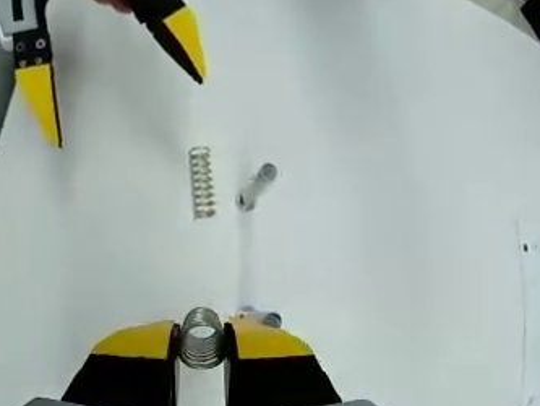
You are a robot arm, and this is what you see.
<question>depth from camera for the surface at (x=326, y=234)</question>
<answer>275 millimeters</answer>
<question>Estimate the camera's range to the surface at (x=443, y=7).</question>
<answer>490 millimeters</answer>
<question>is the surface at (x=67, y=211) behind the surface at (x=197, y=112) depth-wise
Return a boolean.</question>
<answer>false</answer>
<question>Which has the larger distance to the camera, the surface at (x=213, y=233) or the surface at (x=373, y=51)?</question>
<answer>the surface at (x=373, y=51)</answer>
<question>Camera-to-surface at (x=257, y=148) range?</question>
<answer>279 millimeters</answer>
